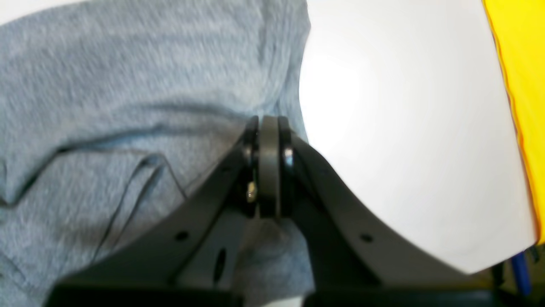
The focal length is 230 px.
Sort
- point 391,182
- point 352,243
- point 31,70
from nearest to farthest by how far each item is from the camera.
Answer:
point 352,243 < point 31,70 < point 391,182

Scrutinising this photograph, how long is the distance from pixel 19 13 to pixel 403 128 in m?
0.319

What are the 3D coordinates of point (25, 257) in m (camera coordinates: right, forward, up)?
(-0.161, 0.148, -0.067)

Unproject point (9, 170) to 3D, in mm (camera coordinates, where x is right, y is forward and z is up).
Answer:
(-174, 150, -11)

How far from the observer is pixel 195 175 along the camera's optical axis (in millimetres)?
175

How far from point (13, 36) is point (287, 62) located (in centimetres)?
19.3

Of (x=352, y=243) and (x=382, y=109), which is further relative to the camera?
(x=382, y=109)

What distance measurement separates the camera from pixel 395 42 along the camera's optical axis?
0.219 m

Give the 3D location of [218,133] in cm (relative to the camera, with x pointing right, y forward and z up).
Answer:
(-4.2, 17.9, 1.6)

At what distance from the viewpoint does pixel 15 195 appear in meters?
0.151

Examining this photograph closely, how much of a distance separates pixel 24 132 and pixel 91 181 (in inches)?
2.23

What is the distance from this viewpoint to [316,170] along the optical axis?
3.26 inches

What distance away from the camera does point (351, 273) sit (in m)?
0.057

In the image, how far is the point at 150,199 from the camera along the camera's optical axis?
0.166 m

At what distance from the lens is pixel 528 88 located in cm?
24.4

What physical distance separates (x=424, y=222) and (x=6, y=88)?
1.148ft

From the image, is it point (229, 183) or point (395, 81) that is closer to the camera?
point (229, 183)

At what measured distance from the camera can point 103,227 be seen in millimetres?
156

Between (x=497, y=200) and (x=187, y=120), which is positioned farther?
(x=497, y=200)

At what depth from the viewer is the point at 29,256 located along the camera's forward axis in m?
0.148

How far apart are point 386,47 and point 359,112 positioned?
69mm

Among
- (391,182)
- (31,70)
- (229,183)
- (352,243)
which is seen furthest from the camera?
(391,182)
